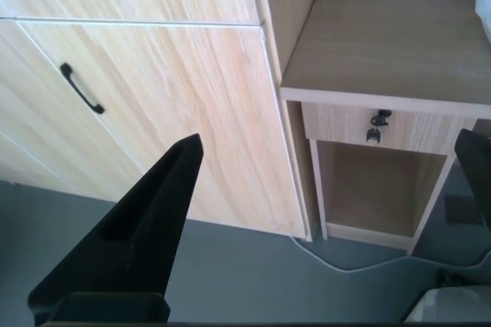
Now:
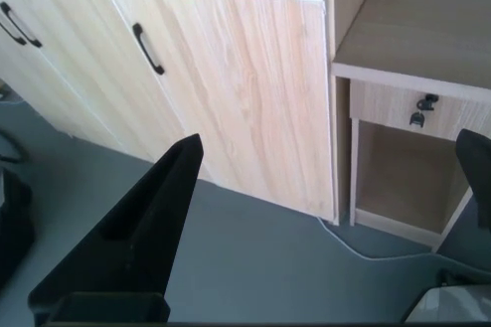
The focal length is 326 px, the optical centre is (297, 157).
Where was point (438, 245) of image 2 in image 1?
[412, 248]
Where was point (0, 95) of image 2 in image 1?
out of view
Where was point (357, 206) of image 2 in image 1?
[327, 220]
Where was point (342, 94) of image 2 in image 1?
[295, 117]
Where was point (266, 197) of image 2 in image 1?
[234, 223]
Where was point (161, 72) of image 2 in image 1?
[101, 111]
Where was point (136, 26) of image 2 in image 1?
[64, 66]
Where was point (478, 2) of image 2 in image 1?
[418, 11]
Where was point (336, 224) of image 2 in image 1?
[309, 240]
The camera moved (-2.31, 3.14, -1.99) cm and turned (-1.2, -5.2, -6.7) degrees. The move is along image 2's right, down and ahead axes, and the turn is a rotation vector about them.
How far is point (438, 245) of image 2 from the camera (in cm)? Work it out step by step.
Match in image 1: (412, 248)
Lens distortion: small
With the camera's turn undone = (412, 248) rotated by (1.2, 5.2, 6.7) degrees = (434, 259)
Disparity in y = 259 − 245 = 14 px
Pixels from centre = 259 − 157 = 102 px
Depth = (focal length × move down − pixels from centre × move ahead) / disparity = (326 × 3.14 − 102 × (-1.99)) / 14 = (1023.64 − (-202.98)) / 14 = 1226.62 / 14 = 87.6 cm
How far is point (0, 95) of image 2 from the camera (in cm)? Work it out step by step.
Match in image 1: out of view, so can't triangulate
Depth ≈ 129.0 cm
